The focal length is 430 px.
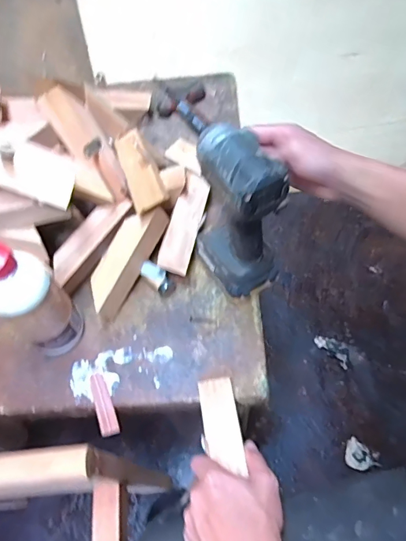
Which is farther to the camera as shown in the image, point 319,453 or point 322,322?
point 322,322

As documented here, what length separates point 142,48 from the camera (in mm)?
1278

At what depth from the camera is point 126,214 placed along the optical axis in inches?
24.00

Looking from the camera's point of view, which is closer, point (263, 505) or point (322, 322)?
point (263, 505)

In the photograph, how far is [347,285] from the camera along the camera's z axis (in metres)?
1.168

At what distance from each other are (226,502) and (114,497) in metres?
0.223

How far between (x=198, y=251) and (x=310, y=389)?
601 millimetres

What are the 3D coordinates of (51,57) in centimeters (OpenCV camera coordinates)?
(-43.0, -60.2, 125.4)

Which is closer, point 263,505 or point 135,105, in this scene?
point 263,505

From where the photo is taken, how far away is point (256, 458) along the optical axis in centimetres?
44.5

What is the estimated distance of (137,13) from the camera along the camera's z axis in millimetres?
1199

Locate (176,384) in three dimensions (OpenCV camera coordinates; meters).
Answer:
(-0.033, 0.145, 0.533)

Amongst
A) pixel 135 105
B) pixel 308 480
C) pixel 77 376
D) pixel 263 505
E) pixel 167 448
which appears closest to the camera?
pixel 263 505

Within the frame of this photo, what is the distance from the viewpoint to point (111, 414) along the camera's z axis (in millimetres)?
518

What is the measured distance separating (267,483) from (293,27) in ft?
4.081

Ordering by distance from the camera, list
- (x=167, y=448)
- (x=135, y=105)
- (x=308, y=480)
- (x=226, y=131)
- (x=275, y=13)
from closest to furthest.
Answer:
(x=226, y=131), (x=135, y=105), (x=308, y=480), (x=167, y=448), (x=275, y=13)

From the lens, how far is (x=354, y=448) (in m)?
0.948

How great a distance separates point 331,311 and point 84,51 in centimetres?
94.7

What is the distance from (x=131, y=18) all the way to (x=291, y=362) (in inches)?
40.27

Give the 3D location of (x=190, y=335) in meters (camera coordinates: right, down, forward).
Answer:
(-0.016, 0.088, 0.566)

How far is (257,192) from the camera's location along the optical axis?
402 millimetres

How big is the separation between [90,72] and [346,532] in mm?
1186

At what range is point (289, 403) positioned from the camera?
39.87 inches
